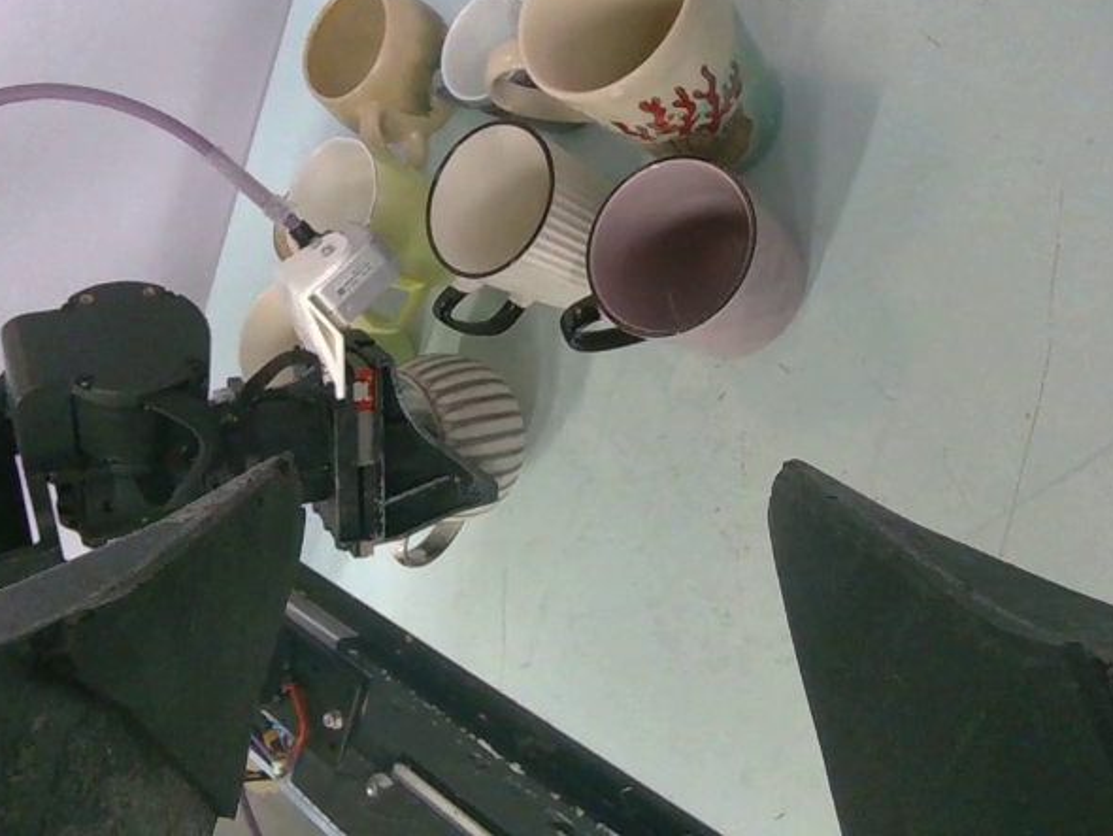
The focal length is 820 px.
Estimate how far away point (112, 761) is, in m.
0.082
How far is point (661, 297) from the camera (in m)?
0.434
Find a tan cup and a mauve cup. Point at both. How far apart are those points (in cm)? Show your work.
Tan cup: at (372, 51), depth ≈ 56.4 cm
Mauve cup: at (693, 255), depth ≈ 45.1 cm
Gap across the image ≈ 25.7 cm
Depth gap = 56.4 - 45.1 = 11.3 cm
Distance = √(gap across the image² + depth gap²) = √(25.7² + 11.3²) = 28.1 cm
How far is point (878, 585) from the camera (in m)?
0.102
